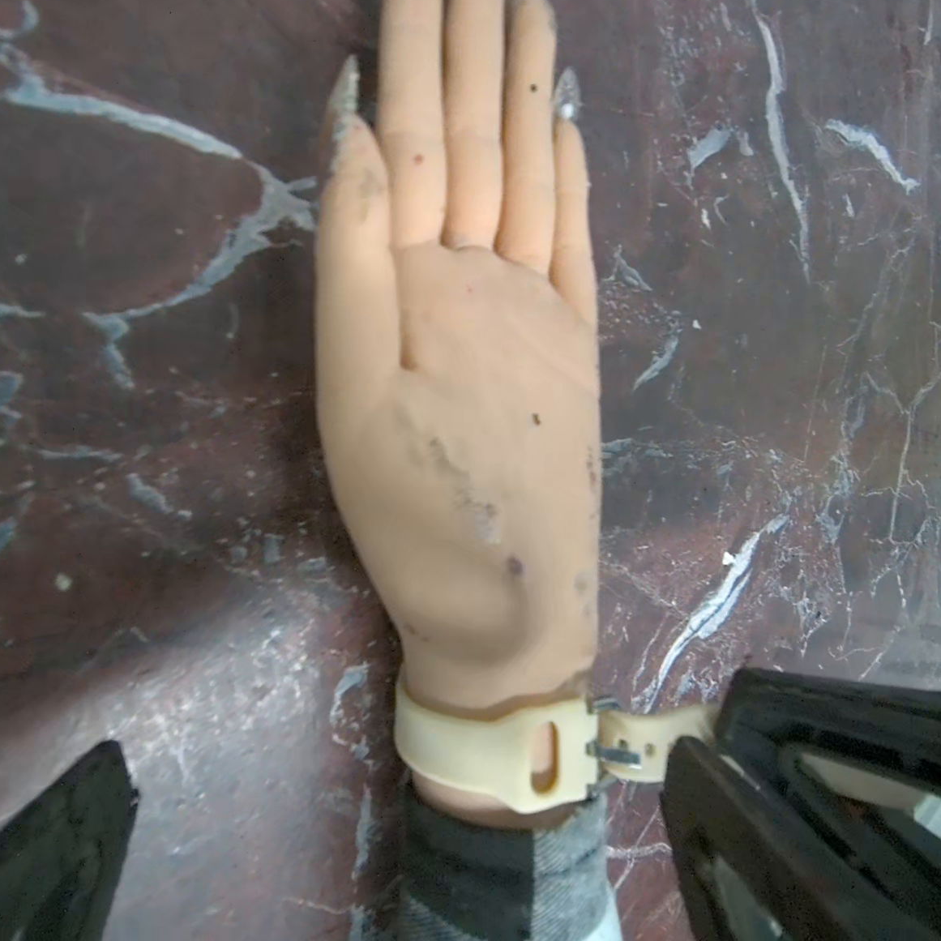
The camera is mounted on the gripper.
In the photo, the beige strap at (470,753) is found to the right of the gripper.
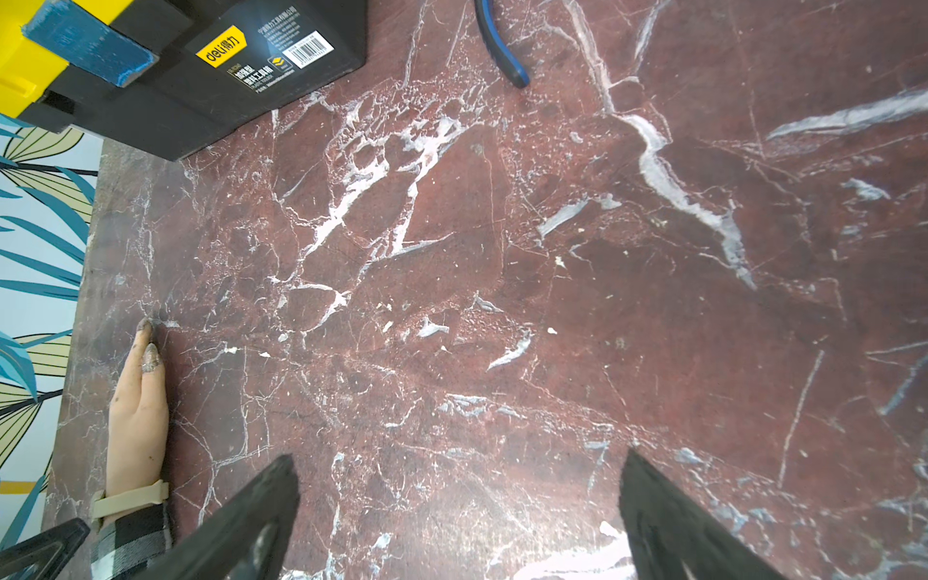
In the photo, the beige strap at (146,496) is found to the left of the gripper.
